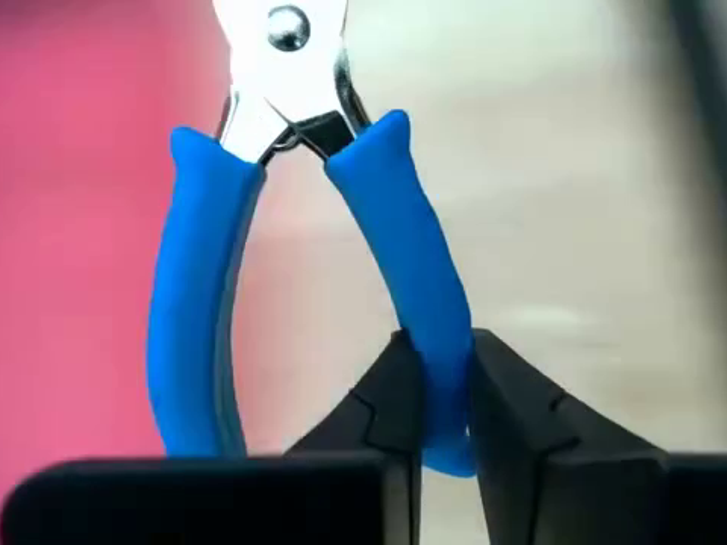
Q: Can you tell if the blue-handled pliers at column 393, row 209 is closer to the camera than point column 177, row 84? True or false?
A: True.
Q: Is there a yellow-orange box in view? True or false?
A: False.
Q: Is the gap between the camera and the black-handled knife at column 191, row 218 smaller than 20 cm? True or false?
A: I can't find the black-handled knife in this picture.
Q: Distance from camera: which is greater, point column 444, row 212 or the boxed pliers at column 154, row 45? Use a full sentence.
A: The camera can't see the boxed pliers from here.
